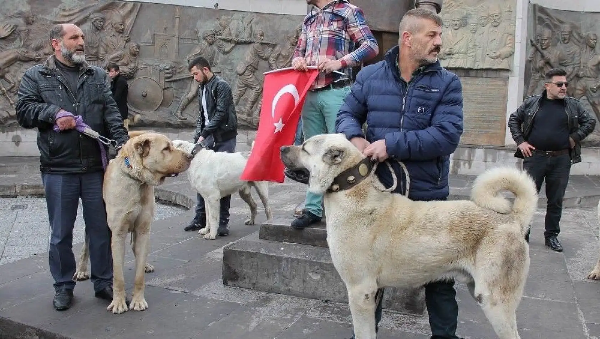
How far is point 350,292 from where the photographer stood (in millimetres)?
3248

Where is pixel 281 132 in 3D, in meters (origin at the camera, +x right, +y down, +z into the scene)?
(-0.17, -0.33, 4.79)

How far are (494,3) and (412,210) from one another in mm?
10531

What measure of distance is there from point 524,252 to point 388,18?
3.40 metres

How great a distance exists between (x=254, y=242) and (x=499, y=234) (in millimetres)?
2619

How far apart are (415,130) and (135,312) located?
2.80m

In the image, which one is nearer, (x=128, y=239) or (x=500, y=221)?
(x=500, y=221)

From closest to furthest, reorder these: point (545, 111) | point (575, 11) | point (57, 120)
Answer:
point (57, 120) < point (545, 111) < point (575, 11)

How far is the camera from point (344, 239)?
3203 mm

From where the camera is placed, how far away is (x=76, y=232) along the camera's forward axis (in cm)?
795

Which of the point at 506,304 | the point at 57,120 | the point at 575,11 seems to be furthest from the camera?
the point at 575,11

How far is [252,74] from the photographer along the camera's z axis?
15953 millimetres

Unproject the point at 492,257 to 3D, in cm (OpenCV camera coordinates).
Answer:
(107, 49, 296)

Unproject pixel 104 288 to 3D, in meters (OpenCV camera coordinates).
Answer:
(-1.73, 1.06, 4.73)

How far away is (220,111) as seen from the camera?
7414 millimetres

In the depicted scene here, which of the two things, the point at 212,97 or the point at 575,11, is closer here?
the point at 212,97

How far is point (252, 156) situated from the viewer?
16.0 feet

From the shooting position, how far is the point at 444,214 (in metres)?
3.11

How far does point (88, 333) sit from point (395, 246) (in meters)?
2.50

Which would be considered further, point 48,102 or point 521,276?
point 48,102

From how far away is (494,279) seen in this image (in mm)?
2955

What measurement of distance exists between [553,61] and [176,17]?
10.4 metres

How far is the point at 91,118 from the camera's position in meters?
4.66
